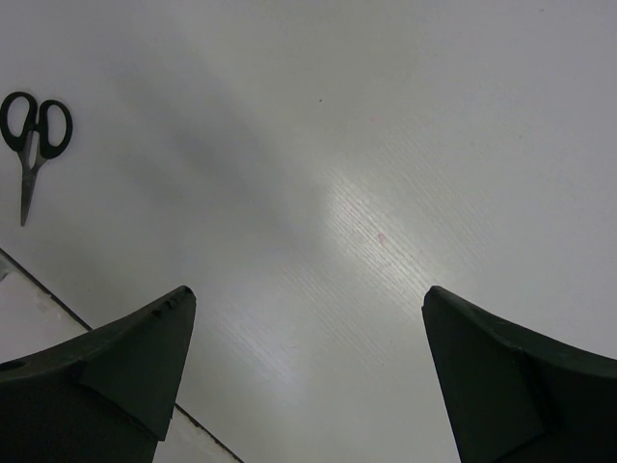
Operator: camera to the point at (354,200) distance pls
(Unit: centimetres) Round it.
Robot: ~36 centimetres
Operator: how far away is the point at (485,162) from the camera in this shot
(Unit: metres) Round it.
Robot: ~0.36 metres
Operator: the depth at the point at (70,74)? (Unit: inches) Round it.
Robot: ~13 inches
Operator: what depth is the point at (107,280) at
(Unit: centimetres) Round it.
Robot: ~35 centimetres
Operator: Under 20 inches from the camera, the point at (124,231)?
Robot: Yes
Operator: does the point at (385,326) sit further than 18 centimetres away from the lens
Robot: Yes
